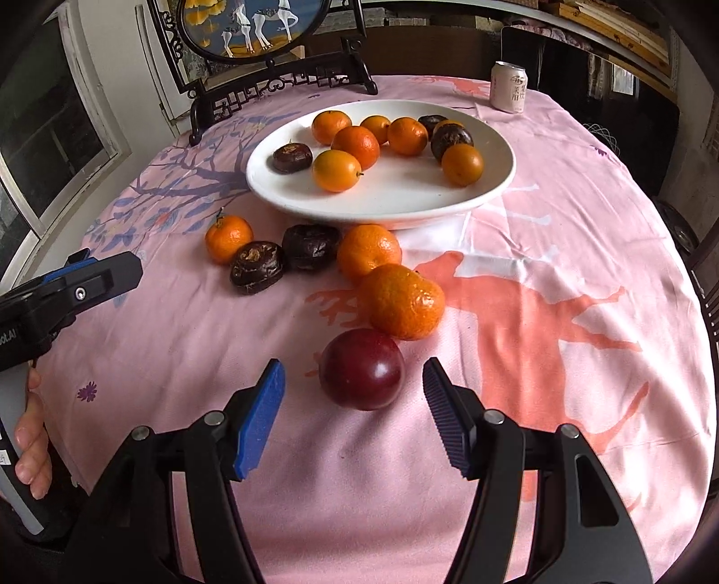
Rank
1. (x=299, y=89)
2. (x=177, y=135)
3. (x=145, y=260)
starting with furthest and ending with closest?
(x=177, y=135)
(x=299, y=89)
(x=145, y=260)

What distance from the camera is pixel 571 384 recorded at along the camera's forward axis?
117mm

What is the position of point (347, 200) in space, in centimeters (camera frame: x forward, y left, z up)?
(22.0, 0.7, 7.7)

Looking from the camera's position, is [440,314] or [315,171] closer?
[440,314]

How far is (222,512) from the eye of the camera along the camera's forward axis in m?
0.040

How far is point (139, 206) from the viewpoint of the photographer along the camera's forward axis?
1.065ft

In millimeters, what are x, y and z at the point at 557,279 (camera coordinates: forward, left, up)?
(152, -138, 10)

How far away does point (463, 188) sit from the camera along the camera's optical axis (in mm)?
212

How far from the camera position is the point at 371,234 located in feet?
0.523

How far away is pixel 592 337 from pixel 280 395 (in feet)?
0.607

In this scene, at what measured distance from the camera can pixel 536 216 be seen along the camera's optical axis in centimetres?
19.3

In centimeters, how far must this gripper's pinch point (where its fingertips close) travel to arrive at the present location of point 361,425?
3.1

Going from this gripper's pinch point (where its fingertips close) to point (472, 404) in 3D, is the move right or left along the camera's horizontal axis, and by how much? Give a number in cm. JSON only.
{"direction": "right", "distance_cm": 3.8}

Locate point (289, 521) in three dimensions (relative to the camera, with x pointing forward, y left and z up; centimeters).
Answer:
(10.0, 3.3, -11.4)

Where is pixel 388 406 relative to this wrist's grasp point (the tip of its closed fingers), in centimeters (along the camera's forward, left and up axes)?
(0.4, -1.6, -2.2)

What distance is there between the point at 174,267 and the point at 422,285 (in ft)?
0.720

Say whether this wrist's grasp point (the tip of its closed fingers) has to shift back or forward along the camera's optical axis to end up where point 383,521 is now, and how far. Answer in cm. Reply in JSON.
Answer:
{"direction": "back", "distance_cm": 3.2}

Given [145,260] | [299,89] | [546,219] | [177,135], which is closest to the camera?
[546,219]

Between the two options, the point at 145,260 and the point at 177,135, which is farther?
the point at 177,135

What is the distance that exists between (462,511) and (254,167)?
30.0 centimetres

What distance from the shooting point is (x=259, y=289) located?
18.0 centimetres

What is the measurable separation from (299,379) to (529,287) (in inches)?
6.03

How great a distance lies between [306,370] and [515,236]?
177 mm

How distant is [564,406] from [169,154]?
700mm

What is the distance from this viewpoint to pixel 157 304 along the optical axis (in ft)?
0.639

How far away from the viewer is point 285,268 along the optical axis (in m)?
0.187

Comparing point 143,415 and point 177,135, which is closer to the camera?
point 143,415
